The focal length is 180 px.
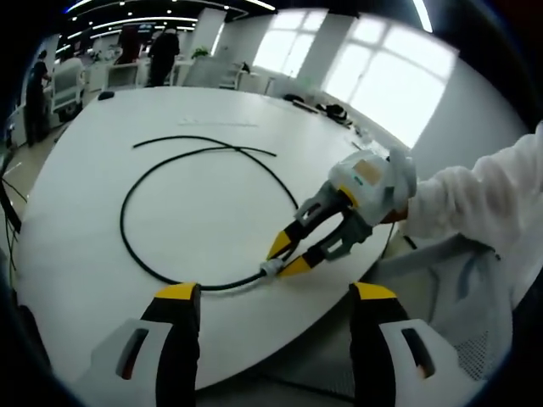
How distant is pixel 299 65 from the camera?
2449 millimetres

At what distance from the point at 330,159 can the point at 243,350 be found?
635 millimetres

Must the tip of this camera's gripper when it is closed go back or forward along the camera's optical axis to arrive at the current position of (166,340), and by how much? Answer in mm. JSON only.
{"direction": "back", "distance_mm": 67}

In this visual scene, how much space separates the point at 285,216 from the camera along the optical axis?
1.093 ft

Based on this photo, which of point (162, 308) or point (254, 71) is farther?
point (254, 71)

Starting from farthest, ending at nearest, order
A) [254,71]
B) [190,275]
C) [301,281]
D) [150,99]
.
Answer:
[254,71] → [150,99] → [301,281] → [190,275]

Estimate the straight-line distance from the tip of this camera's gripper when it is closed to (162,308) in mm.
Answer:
78

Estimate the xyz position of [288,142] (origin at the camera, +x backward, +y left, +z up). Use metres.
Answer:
(-0.602, -0.048, 0.220)

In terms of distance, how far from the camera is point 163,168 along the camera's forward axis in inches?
12.01

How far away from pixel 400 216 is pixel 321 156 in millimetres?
456

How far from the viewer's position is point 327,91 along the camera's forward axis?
7.510 ft

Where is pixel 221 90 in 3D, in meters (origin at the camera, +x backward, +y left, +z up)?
(-0.922, 0.326, 0.713)

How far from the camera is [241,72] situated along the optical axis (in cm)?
242.8

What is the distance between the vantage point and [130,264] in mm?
165

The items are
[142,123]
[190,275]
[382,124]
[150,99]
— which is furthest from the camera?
[382,124]

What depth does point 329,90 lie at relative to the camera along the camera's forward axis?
2.259 metres

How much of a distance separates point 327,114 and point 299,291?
154.4 centimetres

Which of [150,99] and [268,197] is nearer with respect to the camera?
[268,197]

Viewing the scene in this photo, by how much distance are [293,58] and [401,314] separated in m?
3.632

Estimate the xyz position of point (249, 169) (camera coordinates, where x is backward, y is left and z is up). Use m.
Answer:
(-0.402, 0.056, 0.081)

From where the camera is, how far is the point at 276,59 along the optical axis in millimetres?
2724

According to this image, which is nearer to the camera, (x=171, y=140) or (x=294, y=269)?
(x=294, y=269)

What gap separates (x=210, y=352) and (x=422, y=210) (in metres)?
0.327

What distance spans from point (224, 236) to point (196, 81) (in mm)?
1475

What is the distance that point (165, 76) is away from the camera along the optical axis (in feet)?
5.467

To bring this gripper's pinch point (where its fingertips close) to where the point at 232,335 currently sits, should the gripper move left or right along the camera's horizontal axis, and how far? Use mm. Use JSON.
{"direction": "left", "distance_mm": 51}

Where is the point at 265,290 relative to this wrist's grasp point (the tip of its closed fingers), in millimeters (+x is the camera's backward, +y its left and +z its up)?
(-103, 16, -55)
